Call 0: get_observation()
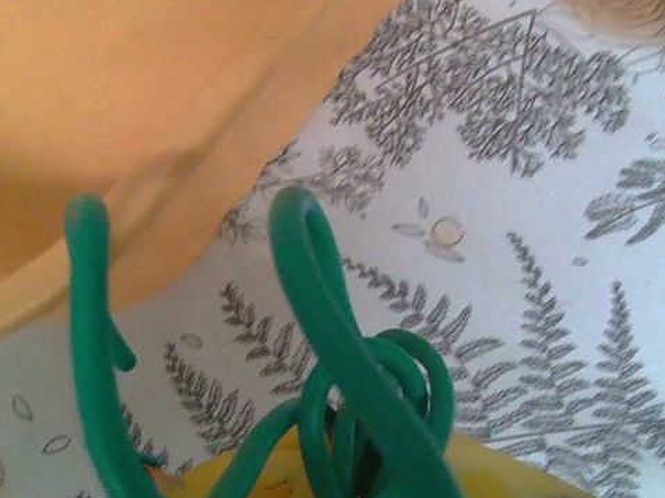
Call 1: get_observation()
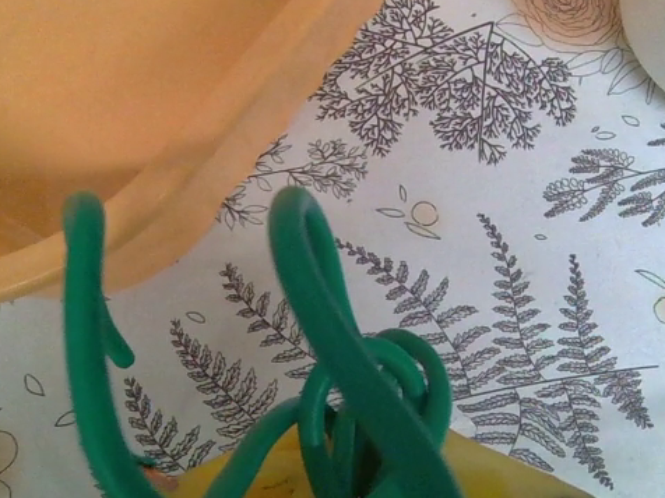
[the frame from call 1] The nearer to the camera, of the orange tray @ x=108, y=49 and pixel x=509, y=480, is pixel x=509, y=480.
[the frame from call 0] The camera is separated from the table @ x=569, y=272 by 13.2cm.
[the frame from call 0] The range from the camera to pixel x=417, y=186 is 13.8cm.
